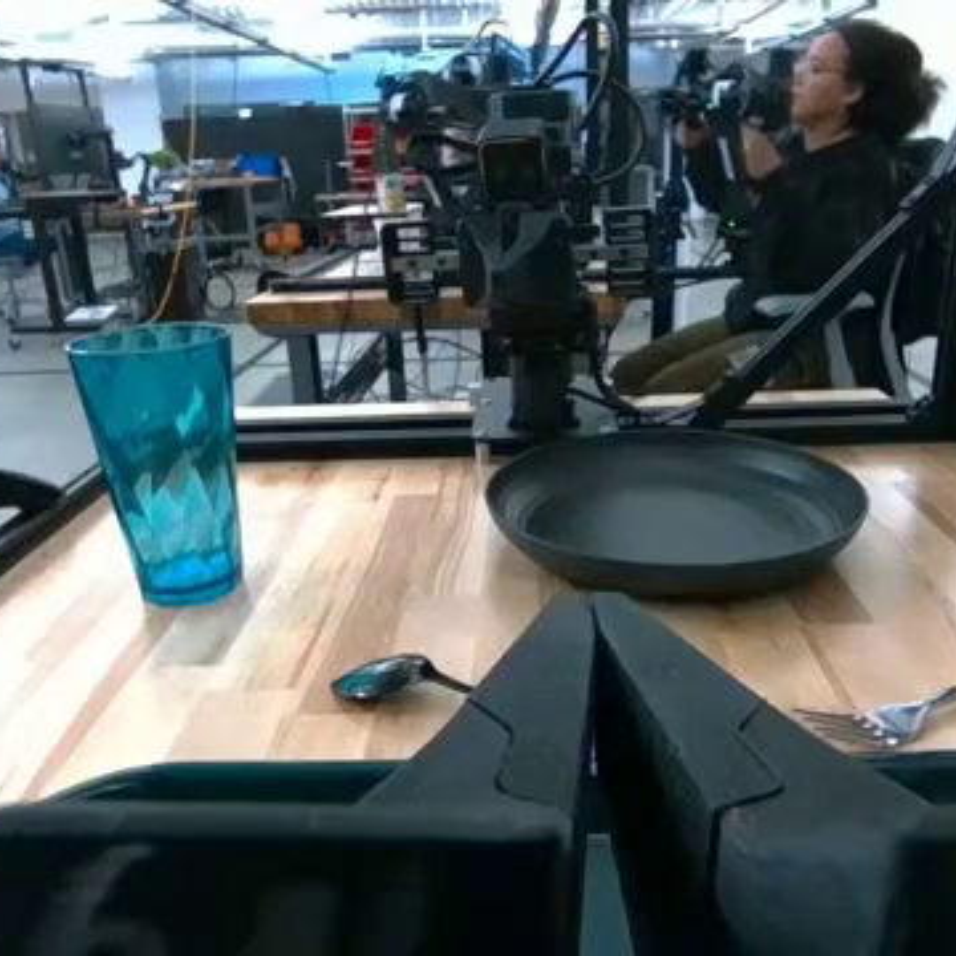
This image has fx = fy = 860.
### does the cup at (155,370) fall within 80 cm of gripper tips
Yes.

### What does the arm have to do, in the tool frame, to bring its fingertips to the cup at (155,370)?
Left: 21.3 cm, down: 4.7 cm, forward: 37.2 cm.

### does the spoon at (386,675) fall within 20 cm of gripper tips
No.

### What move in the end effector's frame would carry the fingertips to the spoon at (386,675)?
Left: 7.6 cm, down: 17.7 cm, forward: 26.9 cm.

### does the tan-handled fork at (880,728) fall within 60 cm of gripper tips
Yes.

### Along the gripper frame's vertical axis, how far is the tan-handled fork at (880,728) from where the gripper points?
Down: 17.9 cm.

